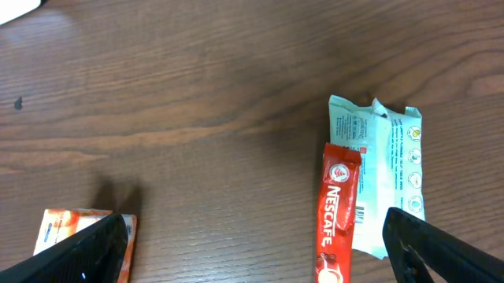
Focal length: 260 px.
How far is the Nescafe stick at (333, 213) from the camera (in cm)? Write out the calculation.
Physical span ≈ 2.8 cm
Endpoints: (318, 212), (354, 215)
Span in the image = sqrt((354 - 318)^2 + (215 - 212)^2) = 36 px
Distance = focal length * physical span / span in the image = 260 * 2.8 / 36 = 20.2 cm
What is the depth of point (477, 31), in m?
0.252
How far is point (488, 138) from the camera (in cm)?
22.6
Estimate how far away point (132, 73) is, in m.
0.288
